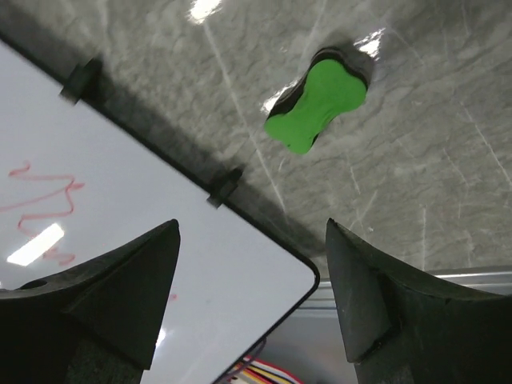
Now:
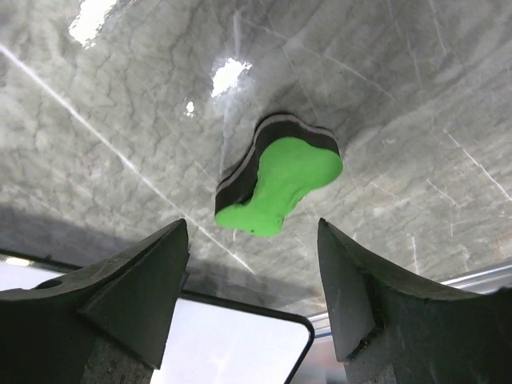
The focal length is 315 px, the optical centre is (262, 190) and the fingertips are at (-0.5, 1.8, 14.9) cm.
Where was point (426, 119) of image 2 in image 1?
[447, 89]
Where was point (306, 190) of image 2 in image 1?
[336, 112]
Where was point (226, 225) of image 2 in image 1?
[270, 134]
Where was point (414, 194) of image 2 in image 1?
[431, 162]
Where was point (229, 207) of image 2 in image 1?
[276, 115]
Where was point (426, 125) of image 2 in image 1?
[447, 94]
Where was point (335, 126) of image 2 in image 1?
[378, 79]
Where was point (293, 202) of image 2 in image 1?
[324, 120]
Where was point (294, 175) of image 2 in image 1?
[329, 95]
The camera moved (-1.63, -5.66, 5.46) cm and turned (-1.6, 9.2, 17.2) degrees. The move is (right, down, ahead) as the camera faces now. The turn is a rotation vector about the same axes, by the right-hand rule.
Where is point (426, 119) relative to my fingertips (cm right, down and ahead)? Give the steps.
In image 1: (447, 89)
Lens distortion: small
Corrected for the turn = (447, 89) rotated by (1.6, -9.2, -17.2) degrees = (351, 46)
Parallax in x = 351 - 426 = -75 px
Pixels from centre = 351 - 262 = 89 px
Depth = (focal length × move right - pixels from centre × move ahead) / parallax = (315 × (-1.63) - 89 × 5.46) / (-75) = (-513.45 - 485.94) / (-75) = -999.39 / (-75) = 13.3 cm
Right of the camera = (x - centre x) × depth / focal length = (426 - 262) × 13.3 / 315 = 6.9 cm
Down from the camera = (y - centre y) × depth / focal length = (119 - 190) × 13.3 / 315 = -3.0 cm
Offset = (right, down, depth) - fingertips = (6.9, -3.0, 13.3) - (-0.5, 1.8, 14.9) = (7.4, -4.8, -1.6) cm
Between the fingers? no
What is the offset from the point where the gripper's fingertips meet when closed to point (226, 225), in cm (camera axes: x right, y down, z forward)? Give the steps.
In image 1: (270, 134)
Lens distortion: small
Corrected for the turn = (270, 134) rotated by (1.6, -9.2, -17.2) degrees = (201, 132)
Parallax in y = 132 - 225 = -93 px
Pixels from centre = 132 - 190 = -58 px
Depth = (focal length × move down - pixels from centre × move ahead) / parallax = (315 × (-5.66) - (-58) × 5.46) / (-93) = (-1782.9 - (-316.68)) / (-93) = -1466.22 / (-93) = 15.8 cm
Right of the camera = (x - centre x) × depth / focal length = (226 - 262) × 15.8 / 315 = -1.8 cm
Down from the camera = (y - centre y) × depth / focal length = (225 - 190) × 15.8 / 315 = 1.8 cm
Offset = (right, down, depth) - fingertips = (-1.8, 1.8, 15.8) - (-0.5, 1.8, 14.9) = (-1.3, 0.0, 0.9) cm
Between the fingers? maybe
